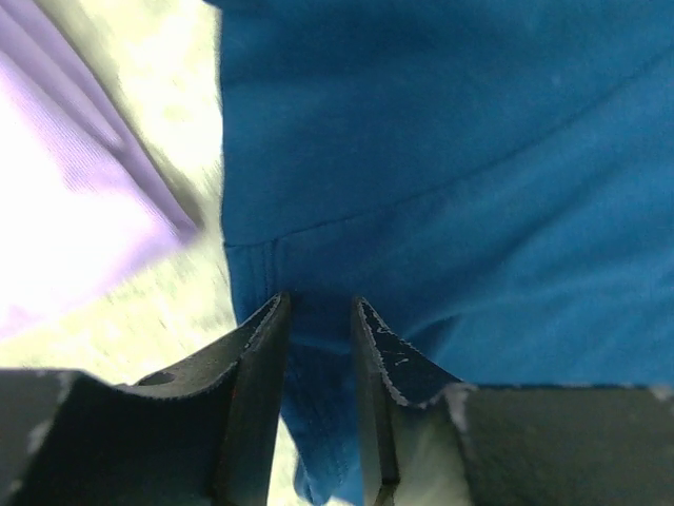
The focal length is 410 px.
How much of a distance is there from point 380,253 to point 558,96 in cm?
7.7

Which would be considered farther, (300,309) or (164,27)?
(300,309)

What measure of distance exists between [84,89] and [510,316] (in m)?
0.164

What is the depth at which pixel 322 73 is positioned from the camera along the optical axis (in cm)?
12.2

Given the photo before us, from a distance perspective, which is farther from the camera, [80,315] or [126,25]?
[80,315]

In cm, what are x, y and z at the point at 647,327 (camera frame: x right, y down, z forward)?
(12.8, 2.9, 16.7)

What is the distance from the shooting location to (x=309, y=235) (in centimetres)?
14.2

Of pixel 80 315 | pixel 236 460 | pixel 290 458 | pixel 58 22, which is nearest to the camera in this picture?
pixel 236 460

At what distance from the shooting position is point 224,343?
9.7 cm

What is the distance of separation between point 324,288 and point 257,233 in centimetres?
3.2

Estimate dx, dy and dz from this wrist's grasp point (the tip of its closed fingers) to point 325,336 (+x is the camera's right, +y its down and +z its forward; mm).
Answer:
(2, 13, 8)

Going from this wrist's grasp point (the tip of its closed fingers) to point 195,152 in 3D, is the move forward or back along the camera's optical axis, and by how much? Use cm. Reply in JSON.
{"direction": "back", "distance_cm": 1.8}

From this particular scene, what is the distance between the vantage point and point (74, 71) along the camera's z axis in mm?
112

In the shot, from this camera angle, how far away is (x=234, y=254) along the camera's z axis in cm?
14.3

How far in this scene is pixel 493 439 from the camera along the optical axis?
0.031m

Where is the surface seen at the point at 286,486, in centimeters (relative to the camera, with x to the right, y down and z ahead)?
(-2.2, 10.7, 18.9)

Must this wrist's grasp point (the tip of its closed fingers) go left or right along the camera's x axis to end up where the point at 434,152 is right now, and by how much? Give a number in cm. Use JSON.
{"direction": "right", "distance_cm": 3.8}

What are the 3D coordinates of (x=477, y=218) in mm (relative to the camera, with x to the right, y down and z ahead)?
(50, -13, 145)

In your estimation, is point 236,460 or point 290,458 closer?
point 236,460

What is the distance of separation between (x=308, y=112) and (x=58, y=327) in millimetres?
122

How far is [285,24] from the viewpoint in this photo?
4.55 inches

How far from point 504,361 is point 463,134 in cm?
9.5

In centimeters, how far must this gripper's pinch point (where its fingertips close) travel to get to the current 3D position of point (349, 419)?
5.1

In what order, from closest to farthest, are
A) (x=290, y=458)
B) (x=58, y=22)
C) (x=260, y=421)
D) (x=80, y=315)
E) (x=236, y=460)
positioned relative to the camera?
(x=236, y=460), (x=260, y=421), (x=58, y=22), (x=80, y=315), (x=290, y=458)

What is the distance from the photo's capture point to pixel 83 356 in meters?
0.158

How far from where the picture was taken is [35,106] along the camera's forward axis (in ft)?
0.324
